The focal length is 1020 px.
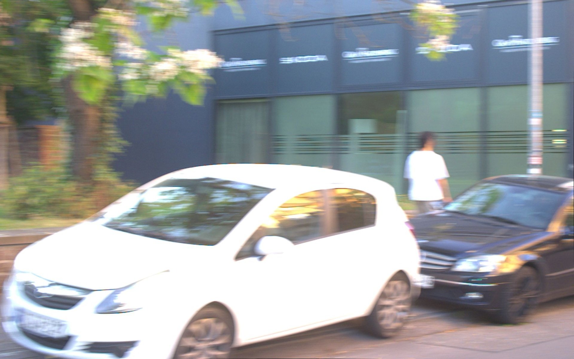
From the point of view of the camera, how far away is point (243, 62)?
23553mm

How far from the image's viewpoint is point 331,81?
2204 centimetres

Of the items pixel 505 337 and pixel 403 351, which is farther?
pixel 505 337

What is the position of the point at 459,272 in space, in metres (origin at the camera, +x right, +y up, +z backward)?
(1.75, -0.96, -10.24)

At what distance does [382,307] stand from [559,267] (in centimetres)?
279

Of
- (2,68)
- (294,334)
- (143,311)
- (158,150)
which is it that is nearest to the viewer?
(143,311)

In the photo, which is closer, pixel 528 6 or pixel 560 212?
pixel 560 212

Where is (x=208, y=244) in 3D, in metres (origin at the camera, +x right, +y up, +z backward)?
(-0.57, -0.51, -7.57)

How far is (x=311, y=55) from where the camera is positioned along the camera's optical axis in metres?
22.4

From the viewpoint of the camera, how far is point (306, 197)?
27.2ft

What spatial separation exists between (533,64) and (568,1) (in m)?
1.29

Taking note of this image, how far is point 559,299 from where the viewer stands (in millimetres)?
11010

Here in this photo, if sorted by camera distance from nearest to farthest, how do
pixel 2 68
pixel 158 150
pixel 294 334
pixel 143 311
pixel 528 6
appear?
pixel 143 311 → pixel 294 334 → pixel 528 6 → pixel 2 68 → pixel 158 150

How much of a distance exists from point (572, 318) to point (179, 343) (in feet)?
18.4

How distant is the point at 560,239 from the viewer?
10889 mm

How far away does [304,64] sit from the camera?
2254cm

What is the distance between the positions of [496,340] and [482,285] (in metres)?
0.57

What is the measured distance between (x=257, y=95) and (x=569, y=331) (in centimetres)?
1403

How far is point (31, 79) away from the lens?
20883 mm

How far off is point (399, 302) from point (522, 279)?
1.74m

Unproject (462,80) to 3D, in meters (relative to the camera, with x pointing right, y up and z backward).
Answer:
(3.46, 1.86, -20.04)

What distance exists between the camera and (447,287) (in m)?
10.2

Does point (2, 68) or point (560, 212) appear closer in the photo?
point (560, 212)
